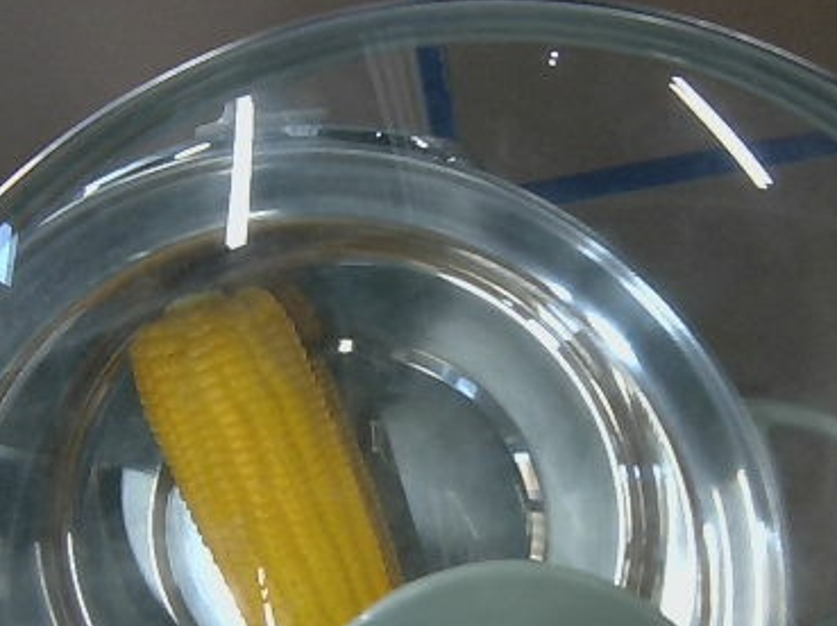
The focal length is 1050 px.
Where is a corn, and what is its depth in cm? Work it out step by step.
Location: (241, 413)
Edge pixels: (196, 518), (353, 441)
Size in the image = √((353 - 196)² + (518 - 441)²) = 175 px
Actual size ≈ 5.1 cm
Depth = focal length × actual size / size in the image = 1050 × 5.1 / 175 = 30.6 cm
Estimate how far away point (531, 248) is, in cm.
24.8
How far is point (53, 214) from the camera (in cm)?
20.7
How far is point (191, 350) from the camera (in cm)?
29.6
